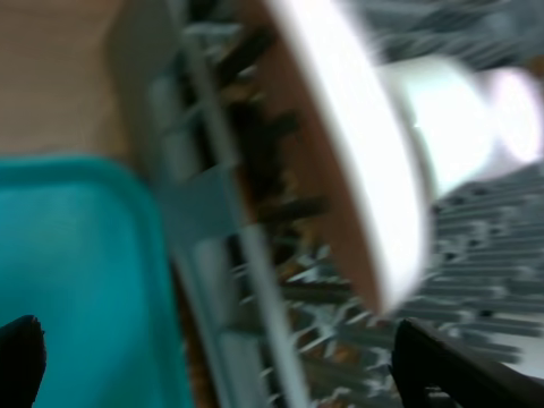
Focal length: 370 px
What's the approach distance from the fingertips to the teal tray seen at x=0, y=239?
10.9 centimeters

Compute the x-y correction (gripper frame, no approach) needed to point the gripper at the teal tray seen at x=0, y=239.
12.5 centimeters left, 3.5 centimeters down

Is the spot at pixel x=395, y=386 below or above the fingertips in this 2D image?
below

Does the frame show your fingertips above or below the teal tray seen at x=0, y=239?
below

